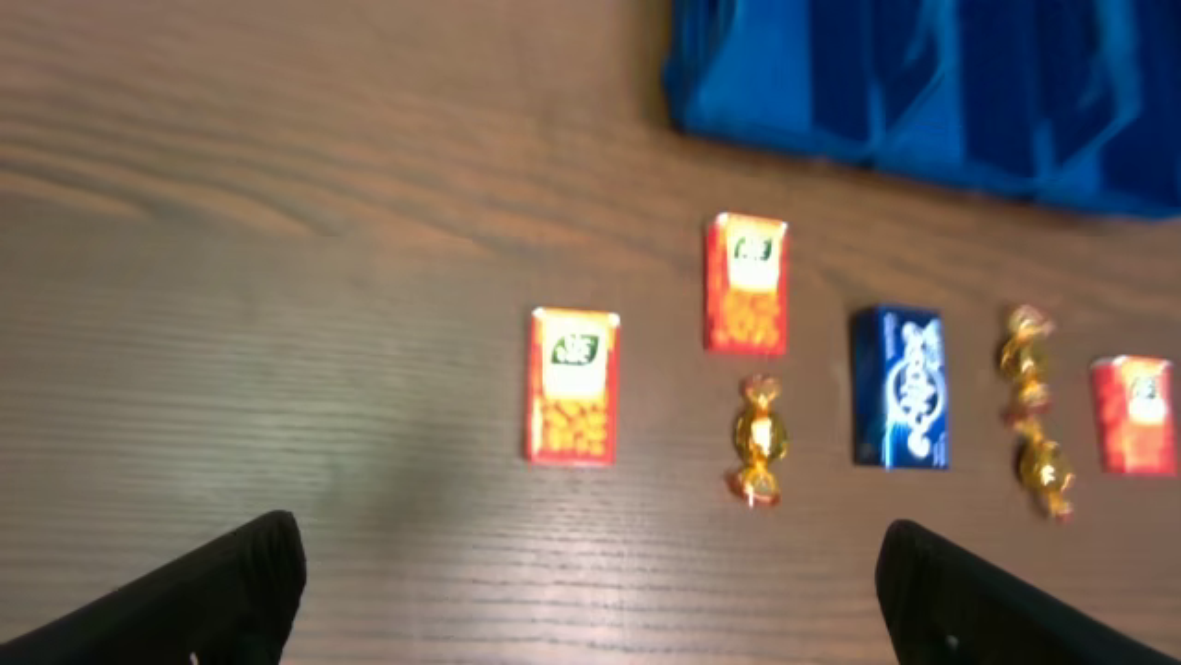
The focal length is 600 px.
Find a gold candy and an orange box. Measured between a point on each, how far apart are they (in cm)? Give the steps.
Gold candy: at (761, 433), depth ≈ 26.8 cm
Orange box: at (572, 403), depth ≈ 24.8 cm
Difference in the image plane ≈ 8.6 cm
Depth difference = 26.8 - 24.8 = 2.0 cm
Straight-line distance = √(difference in the image plane² + depth difference²) = √(8.6² + 2.0²) = 8.8 cm
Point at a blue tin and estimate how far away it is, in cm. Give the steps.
Pixel: (899, 370)
Edge pixels: (899, 307), (902, 466)
Size in the image = √((902 - 899)² + (466 - 307)²) = 159 px
True size ≈ 7.4 cm
Distance = focal length · true size / size in the image = 600 · 7.4 / 159 = 27.9 cm
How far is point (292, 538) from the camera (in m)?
0.099
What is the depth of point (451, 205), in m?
0.264
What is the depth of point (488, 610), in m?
0.236
